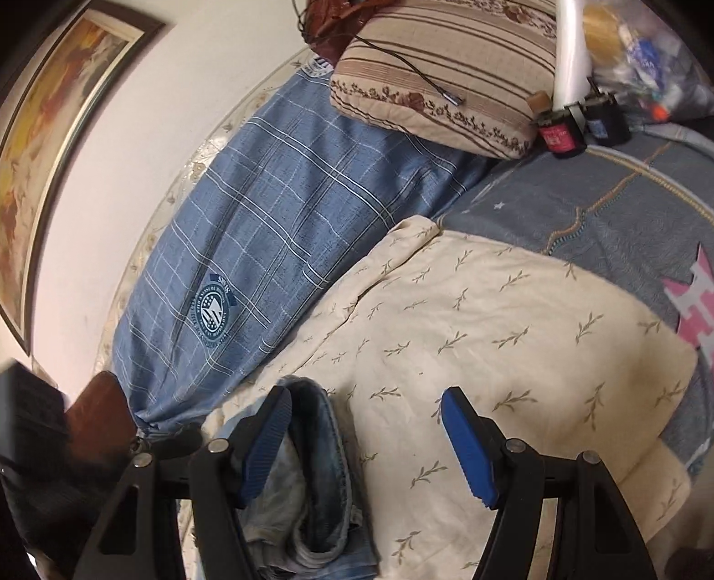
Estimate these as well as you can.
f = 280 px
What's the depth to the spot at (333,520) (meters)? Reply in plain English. The spot at (333,520) has a depth from the camera of 0.14 meters.
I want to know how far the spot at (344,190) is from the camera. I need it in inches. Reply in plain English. The z-distance from the camera to the spot at (344,190) is 19 inches.
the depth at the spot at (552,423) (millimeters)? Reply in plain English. The distance from the camera to the spot at (552,423) is 113 millimeters.
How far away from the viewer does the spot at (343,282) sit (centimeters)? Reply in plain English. The range from the camera to the spot at (343,282) is 43 centimeters.
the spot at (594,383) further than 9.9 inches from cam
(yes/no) No.
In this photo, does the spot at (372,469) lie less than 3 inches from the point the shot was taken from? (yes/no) No.
